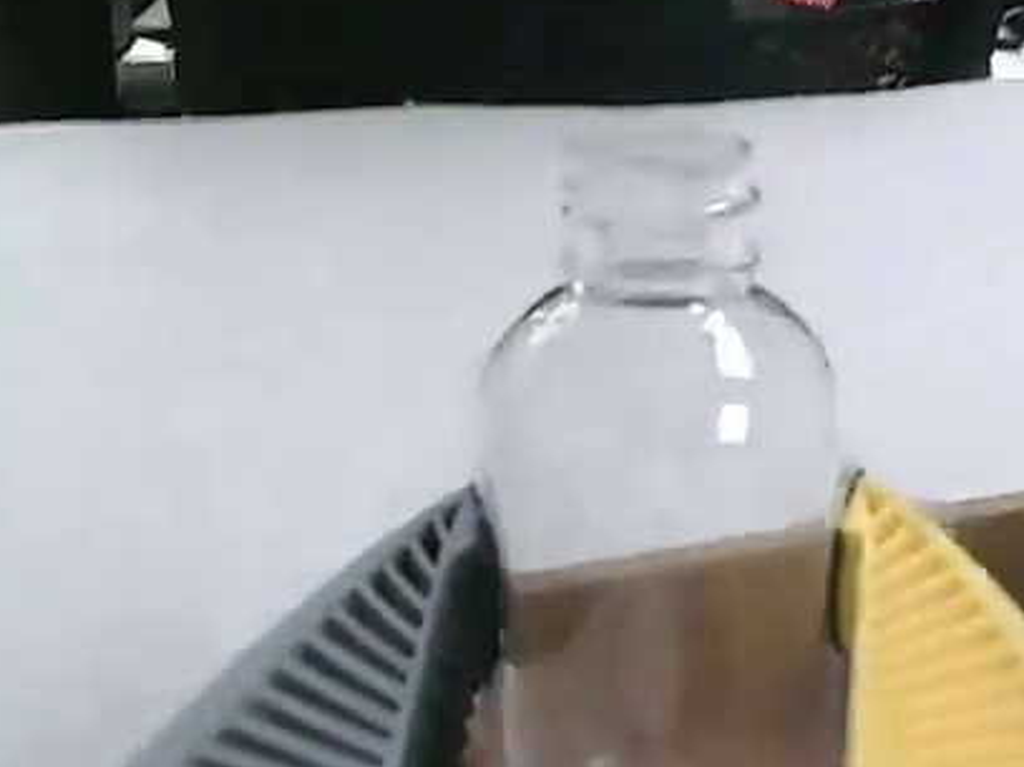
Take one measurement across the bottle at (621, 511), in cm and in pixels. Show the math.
Actual size ≈ 3.5 cm
Opposite edges: (493, 518), (832, 500)
Apparent size = sqrt((832 - 493)^2 + (518 - 500)^2) = 339 px
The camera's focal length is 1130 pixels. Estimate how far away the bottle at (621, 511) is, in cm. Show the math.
Depth = focal length * actual size / apparent size = 1130 * 3.5 / 339 = 11.7 cm
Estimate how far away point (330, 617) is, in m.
0.099
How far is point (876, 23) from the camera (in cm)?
60.5
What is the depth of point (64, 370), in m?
0.277
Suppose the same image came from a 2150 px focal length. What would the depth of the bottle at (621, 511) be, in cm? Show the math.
Depth = focal length * actual size / apparent size = 2150 * 3.5 / 339 = 22.2 cm
